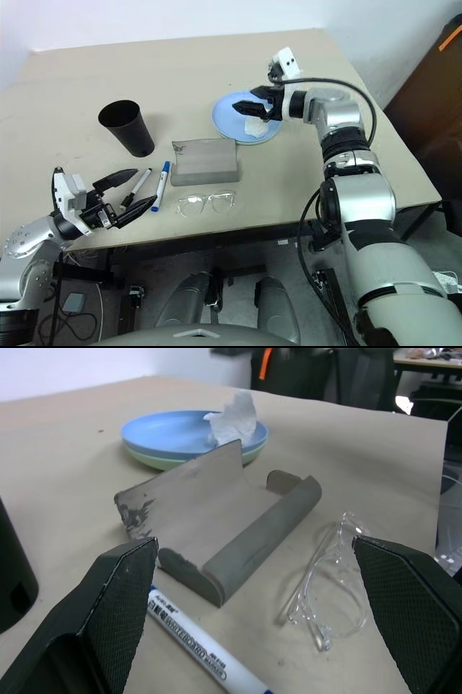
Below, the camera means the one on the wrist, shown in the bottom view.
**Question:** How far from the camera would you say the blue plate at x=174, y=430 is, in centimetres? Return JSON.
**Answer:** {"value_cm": 40.6}

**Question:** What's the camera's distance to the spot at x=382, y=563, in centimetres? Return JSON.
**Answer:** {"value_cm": 8.4}

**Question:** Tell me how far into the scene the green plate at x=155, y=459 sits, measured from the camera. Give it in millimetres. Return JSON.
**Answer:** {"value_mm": 301}

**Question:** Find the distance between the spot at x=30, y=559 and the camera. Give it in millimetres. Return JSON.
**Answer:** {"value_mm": 204}

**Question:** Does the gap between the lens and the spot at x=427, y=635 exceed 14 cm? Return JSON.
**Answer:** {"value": false}

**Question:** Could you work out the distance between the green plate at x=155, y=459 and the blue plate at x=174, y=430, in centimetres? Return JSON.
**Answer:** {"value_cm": 12.3}

